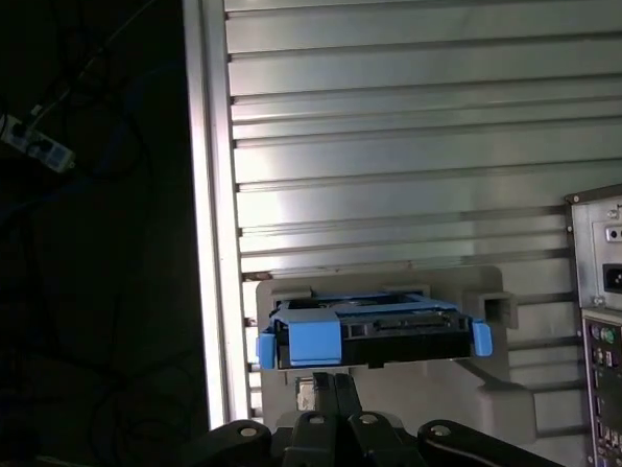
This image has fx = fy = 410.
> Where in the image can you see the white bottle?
I don't see any white bottle in this image.
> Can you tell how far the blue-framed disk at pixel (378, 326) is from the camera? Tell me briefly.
The depth is 8.4 inches.
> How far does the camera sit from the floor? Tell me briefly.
Close to 45.9 inches.
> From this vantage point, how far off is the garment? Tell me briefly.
I can't see the garment here.
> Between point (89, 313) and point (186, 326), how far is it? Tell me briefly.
10.9 inches or so.
